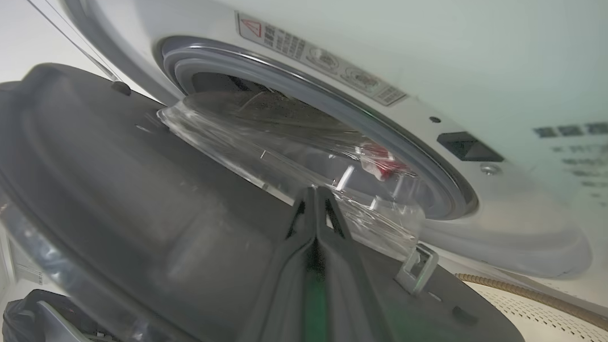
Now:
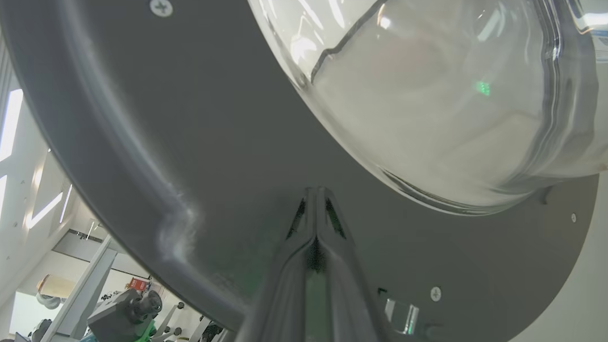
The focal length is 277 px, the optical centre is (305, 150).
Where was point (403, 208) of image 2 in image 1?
out of view
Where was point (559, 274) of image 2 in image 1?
out of view
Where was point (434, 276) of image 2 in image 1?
out of view
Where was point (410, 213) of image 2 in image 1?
out of view
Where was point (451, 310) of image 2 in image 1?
out of view
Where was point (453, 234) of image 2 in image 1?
out of view
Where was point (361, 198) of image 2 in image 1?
out of view
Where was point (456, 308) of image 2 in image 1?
out of view
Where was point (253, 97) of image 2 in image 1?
out of view
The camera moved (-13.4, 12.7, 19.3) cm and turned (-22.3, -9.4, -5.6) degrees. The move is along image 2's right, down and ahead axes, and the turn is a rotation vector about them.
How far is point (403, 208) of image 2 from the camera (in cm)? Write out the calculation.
Same point in image 1: out of view, so can't triangulate
Estimated depth ≈ 13.3 cm
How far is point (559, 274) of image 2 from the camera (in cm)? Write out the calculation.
Same point in image 1: out of view, so can't triangulate
Estimated depth ≈ 18.1 cm
